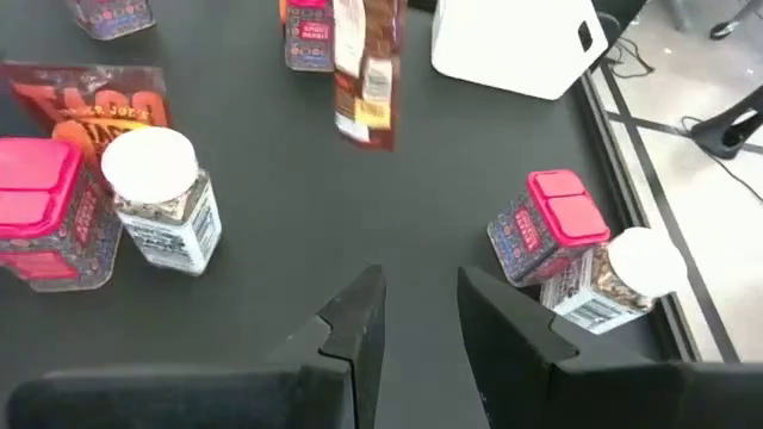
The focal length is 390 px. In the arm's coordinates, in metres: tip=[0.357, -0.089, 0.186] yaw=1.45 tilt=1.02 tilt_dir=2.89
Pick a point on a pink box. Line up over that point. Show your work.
Pink box: at (550, 227)
Going straight down, the gripper lands at: (340, 410)
Error right in the image ≈ 0.135 m
Error up in the image ≈ 0.111 m
Image right, in the arm's axes = (cos(yaw), sin(yaw)) = (cos(1.45), sin(1.45)) = (0.121, 0.993)
Image up, in the arm's axes = (-sin(yaw), cos(yaw)) = (-0.993, 0.121)
Move = error right * image right + error up * image up = 0.135 * (0.121, 0.993) + 0.111 * (-0.993, 0.121) = (-0.094, 0.147) m
Target = tip + move = (0.357, -0.089) + (-0.094, 0.147) = (0.263, 0.058) m
Length of the move = sqrt((-0.094)^2 + 0.147^2) = 0.174 m
Lined up already (within 0.02 m)? 0.174 >= 0.02, so no
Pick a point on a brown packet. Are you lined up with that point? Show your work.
Brown packet: at (88, 101)
Going straight down, the gripper lands at: (340, 410)
Error right in the image ≈ -0.169 m
Error up in the image ≈ 0.137 m
Image right, in the arm's axes = (cos(yaw), sin(yaw)) = (cos(1.45), sin(1.45)) = (0.121, 0.993)
Image up, in the arm's axes = (-sin(yaw), cos(yaw)) = (-0.993, 0.121)
Move = error right * image right + error up * image up = -0.169 * (0.121, 0.993) + 0.137 * (-0.993, 0.121) = (-0.156, -0.151) m
Target = tip + move = (0.357, -0.089) + (-0.156, -0.151) = (0.201, -0.240) m
Length of the move = sqrt((-0.156)^2 + (-0.151)^2) = 0.217 m
Lined up (within 0.02 m)? 0.217 >= 0.02, so no
